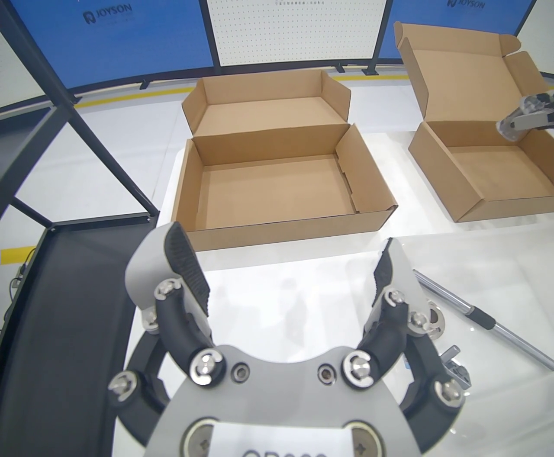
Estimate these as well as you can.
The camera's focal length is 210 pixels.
Question: Measured from the camera, is the spot at pixel (322,37) farther than the grey metal plate at (278,398)? (yes/no)
Answer: yes

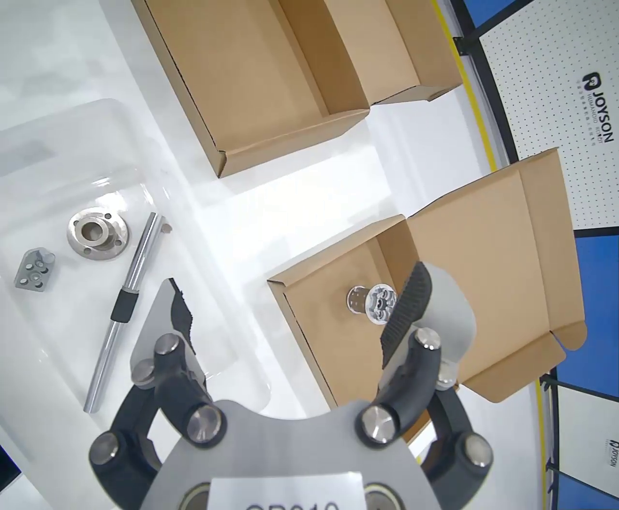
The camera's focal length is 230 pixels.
Question: Measured from the camera, is the spot at pixel (231,456) farther than the flange at (97,233)? (yes/no)
Answer: no

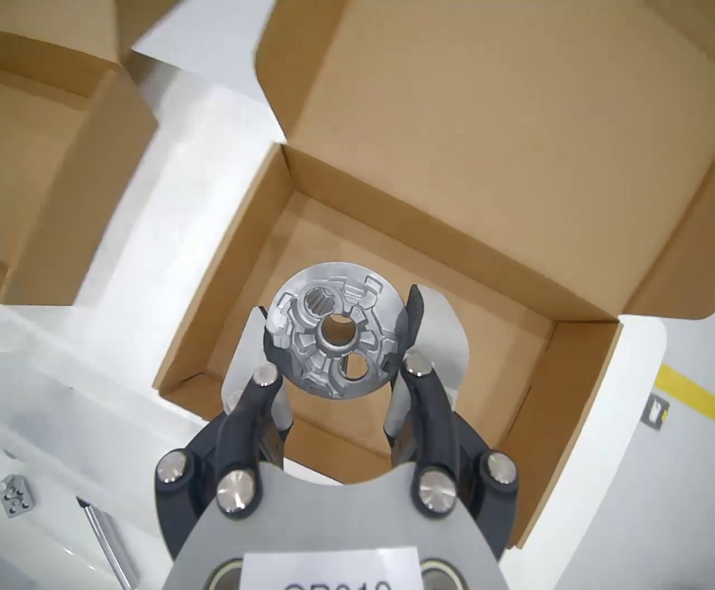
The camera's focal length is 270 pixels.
Question: Measured from the camera, is the white label at (335,570) farther than the spot at pixel (582,53)? (yes/no)
Answer: no

